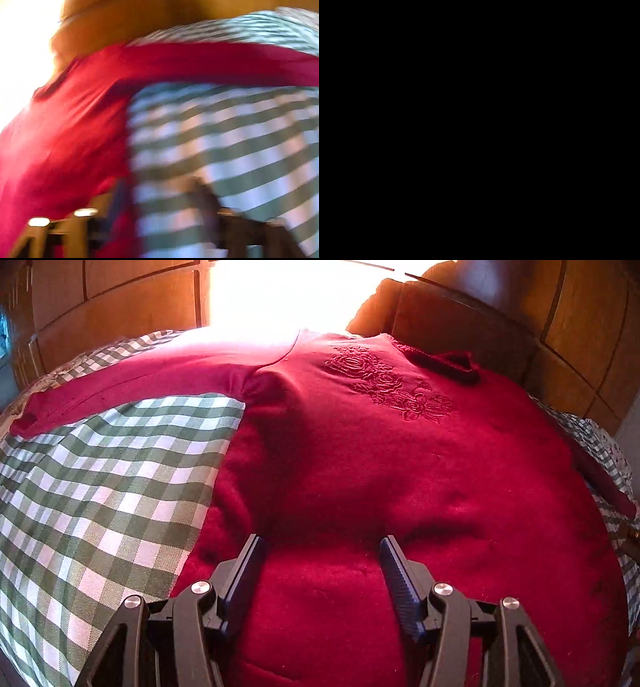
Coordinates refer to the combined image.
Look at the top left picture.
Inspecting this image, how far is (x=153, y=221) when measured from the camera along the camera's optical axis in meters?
0.12

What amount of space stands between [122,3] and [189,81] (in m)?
0.35

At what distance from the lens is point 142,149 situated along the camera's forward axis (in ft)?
0.55

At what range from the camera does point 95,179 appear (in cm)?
15.2

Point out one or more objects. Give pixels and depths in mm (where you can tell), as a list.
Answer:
- cover (253, 154): 136 mm
- sweater (56, 144)

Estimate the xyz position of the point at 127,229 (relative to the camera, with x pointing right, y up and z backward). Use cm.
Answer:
(-2.7, -8.2, -11.8)

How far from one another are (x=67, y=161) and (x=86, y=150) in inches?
1.06

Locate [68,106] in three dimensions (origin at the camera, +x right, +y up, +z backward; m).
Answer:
(-0.146, 0.039, -0.240)

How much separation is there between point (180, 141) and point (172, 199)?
2.33 inches

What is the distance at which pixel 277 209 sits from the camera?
9.8 centimetres

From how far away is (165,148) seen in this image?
0.16 meters

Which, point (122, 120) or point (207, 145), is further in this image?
point (122, 120)

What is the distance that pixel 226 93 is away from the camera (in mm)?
196

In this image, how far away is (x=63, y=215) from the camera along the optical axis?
5.11 inches

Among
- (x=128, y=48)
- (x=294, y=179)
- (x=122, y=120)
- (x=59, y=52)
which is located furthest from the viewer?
(x=59, y=52)

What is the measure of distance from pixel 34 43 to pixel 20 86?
0.20 metres

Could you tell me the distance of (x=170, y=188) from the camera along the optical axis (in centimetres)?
13.5

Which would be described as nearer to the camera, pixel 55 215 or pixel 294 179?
pixel 294 179
